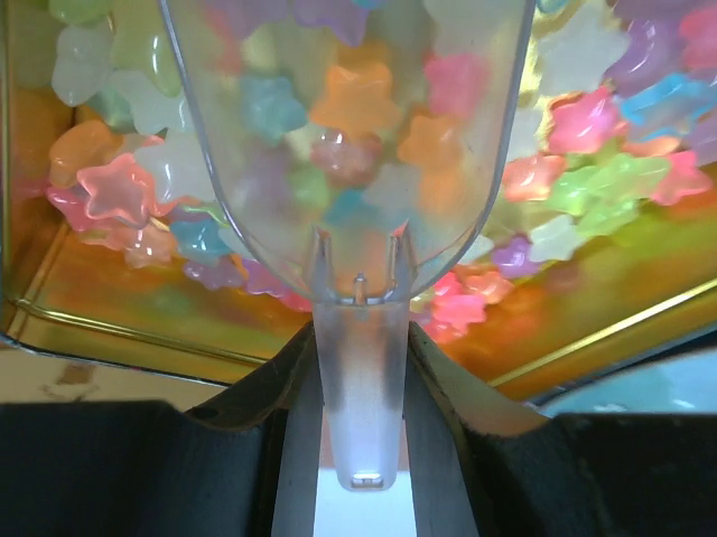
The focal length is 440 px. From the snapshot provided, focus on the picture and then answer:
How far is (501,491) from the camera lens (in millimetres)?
47

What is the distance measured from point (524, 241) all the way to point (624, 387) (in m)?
0.18

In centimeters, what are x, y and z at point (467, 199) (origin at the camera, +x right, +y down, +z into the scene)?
(2.5, -1.9, 11.1)

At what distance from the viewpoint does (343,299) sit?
0.382 ft

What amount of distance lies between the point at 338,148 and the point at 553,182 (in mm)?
72

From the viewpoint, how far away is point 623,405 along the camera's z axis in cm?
31.0

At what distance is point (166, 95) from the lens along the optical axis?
0.11 m

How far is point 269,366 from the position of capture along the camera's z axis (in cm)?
10.2

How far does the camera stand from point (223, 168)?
0.329 ft

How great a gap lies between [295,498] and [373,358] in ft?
0.16

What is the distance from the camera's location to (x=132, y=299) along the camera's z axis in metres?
0.14

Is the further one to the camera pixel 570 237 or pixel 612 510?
pixel 570 237

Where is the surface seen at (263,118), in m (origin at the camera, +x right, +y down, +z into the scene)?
(-0.023, -0.035, 0.096)

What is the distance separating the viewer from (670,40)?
10.1 centimetres

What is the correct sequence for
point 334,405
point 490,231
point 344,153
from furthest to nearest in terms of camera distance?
point 490,231, point 334,405, point 344,153

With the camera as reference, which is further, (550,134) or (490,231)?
(490,231)

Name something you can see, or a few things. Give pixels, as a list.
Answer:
- clear plastic scoop (359, 369)

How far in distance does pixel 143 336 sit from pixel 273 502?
10.2cm
